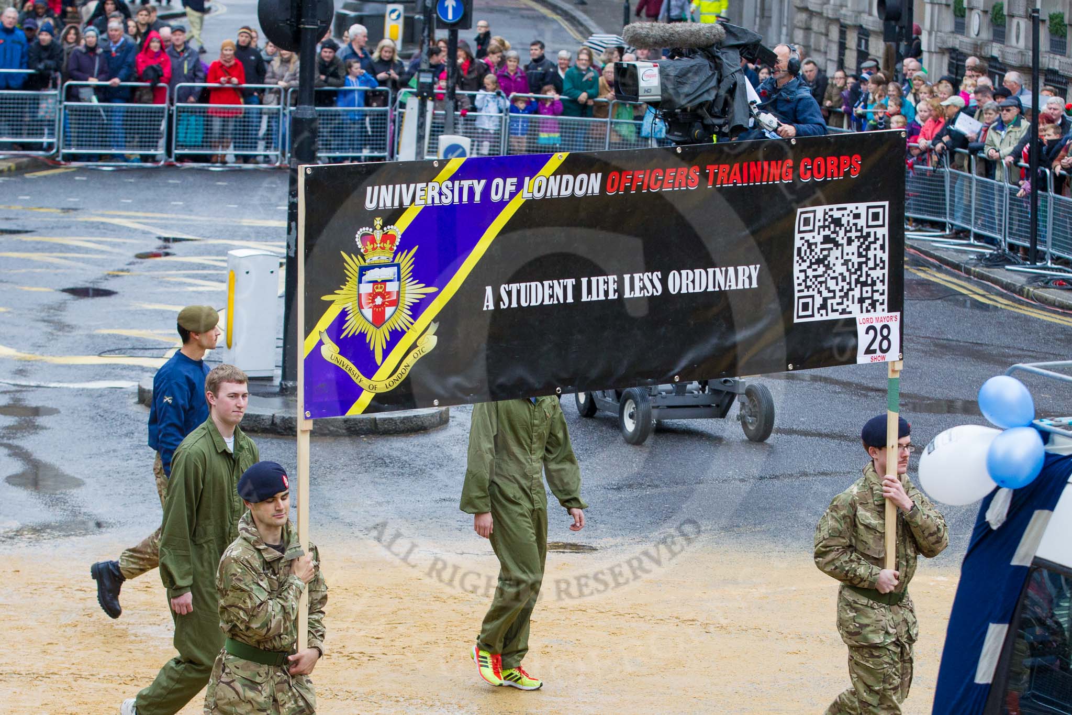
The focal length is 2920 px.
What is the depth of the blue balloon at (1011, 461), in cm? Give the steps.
Edge pixels: (1015, 427), (1015, 489)
Physical size ≈ 19.3 cm
Size in the image = 489 - 427 = 62 px
Distance from the camera = focal length × physical size / size in the image = 2920 × 19.3 / 62 = 909.0 cm
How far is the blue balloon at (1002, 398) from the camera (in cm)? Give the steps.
Edge pixels: (978, 402), (1033, 402)
Physical size ≈ 18.9 cm
Size in the image = 1033 - 978 = 55 px
Distance from the camera = focal length × physical size / size in the image = 2920 × 18.9 / 55 = 1003.4 cm
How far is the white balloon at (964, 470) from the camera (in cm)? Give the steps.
Edge pixels: (920, 483), (996, 484)
Physical size ≈ 26.6 cm
Size in the image = √((996 - 920)² + (484 - 483)²) = 76 px
Distance from the camera = focal length × physical size / size in the image = 2920 × 26.6 / 76 = 1022.0 cm
